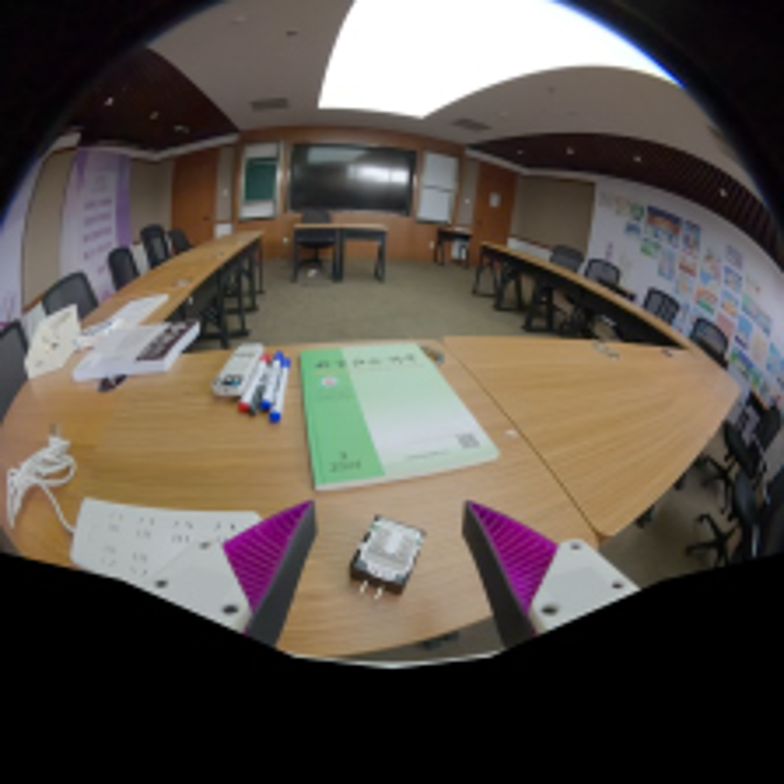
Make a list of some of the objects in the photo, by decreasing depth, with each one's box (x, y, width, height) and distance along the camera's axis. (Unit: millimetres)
wooden desk: [434, 228, 38, 42]; 5442 mm
large black screen: [290, 144, 126, 70]; 4353 mm
black office chair: [290, 210, 46, 70]; 3807 mm
black office chair: [525, 245, 59, 87]; 3576 mm
wooden desk: [290, 224, 98, 60]; 3367 mm
black office chair: [560, 259, 60, 77]; 2564 mm
black office chair: [168, 228, 24, 28]; 2377 mm
wooden desk: [472, 242, 224, 108]; 2058 mm
black office chair: [140, 224, 32, 46]; 1816 mm
wooden desk: [444, 336, 294, 203]; 402 mm
white remote control: [214, 343, 48, 53]; 400 mm
wooden desk: [0, 343, 595, 315]; 295 mm

